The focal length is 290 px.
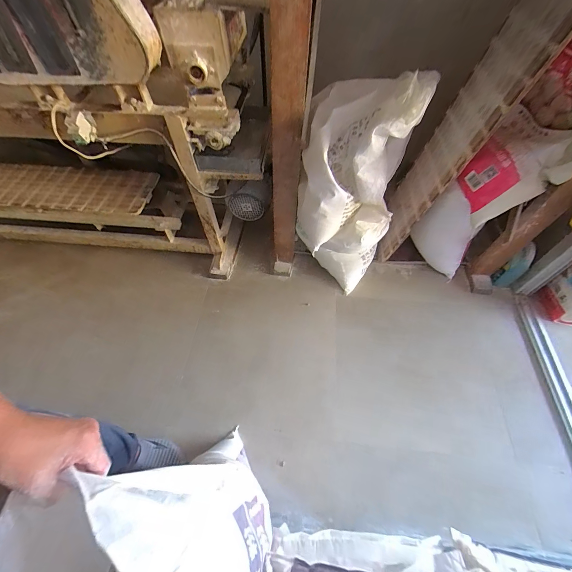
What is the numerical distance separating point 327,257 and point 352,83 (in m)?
0.605

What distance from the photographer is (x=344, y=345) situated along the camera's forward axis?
1.205 m

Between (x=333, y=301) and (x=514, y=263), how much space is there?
2.415ft

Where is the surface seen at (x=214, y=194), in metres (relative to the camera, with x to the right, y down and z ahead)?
(-0.268, -0.346, 1.092)

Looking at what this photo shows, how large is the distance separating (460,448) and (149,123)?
1.437 meters

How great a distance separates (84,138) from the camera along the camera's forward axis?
0.867 m

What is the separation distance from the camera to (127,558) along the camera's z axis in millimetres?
286

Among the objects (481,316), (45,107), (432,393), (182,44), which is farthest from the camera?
(481,316)

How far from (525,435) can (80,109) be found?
1756 mm

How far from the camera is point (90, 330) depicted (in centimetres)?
121.2

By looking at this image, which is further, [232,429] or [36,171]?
[36,171]

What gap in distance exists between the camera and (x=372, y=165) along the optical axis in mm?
828

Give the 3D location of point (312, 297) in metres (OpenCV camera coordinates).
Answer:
(0.120, 0.052, 1.292)

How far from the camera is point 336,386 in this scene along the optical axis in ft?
3.717

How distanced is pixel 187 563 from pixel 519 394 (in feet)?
3.860

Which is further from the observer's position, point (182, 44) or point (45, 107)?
point (45, 107)

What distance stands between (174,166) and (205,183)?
607 millimetres

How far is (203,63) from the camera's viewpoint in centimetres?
75.1

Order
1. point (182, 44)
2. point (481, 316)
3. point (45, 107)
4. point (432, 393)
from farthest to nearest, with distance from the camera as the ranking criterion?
1. point (481, 316)
2. point (432, 393)
3. point (45, 107)
4. point (182, 44)

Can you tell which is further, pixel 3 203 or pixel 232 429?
pixel 3 203

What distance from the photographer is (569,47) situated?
693 millimetres

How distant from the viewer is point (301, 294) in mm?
1300

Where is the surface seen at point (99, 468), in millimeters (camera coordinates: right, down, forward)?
(-221, 215, 342)
